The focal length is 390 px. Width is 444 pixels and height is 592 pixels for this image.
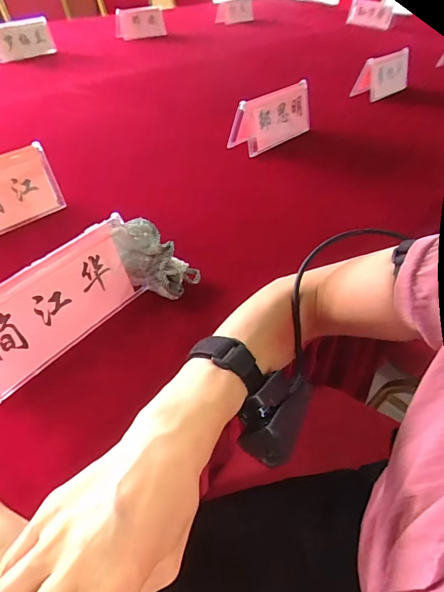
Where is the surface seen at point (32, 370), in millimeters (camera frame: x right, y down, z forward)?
(-195, 76, 403)

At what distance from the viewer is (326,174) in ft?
3.374

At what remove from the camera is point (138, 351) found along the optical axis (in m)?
0.482

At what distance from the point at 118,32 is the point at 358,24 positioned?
1.281m

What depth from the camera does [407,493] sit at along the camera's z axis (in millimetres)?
254

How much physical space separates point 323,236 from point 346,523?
847 mm

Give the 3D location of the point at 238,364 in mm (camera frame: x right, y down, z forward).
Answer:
(12, 48, 279)

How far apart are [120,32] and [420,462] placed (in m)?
2.196

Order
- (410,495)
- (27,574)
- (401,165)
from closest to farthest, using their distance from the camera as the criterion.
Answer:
1. (27,574)
2. (410,495)
3. (401,165)

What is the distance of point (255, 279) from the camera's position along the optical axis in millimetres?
1174

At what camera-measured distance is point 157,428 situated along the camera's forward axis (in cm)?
23.3

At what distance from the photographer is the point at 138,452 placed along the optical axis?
219 millimetres

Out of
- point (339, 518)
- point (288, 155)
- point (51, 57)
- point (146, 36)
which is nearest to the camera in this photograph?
point (339, 518)

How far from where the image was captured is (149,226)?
1.555 feet

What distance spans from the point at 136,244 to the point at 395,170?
91.4cm

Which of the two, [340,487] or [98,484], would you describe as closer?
[98,484]

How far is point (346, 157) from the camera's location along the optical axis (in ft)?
3.391

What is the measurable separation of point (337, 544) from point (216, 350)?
32.0cm

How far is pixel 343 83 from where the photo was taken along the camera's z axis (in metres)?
1.157

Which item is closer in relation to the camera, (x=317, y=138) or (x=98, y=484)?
(x=98, y=484)

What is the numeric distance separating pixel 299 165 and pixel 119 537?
3.078ft

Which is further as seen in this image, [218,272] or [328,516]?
[218,272]

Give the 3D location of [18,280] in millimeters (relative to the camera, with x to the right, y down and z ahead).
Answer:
(-197, -15, 378)
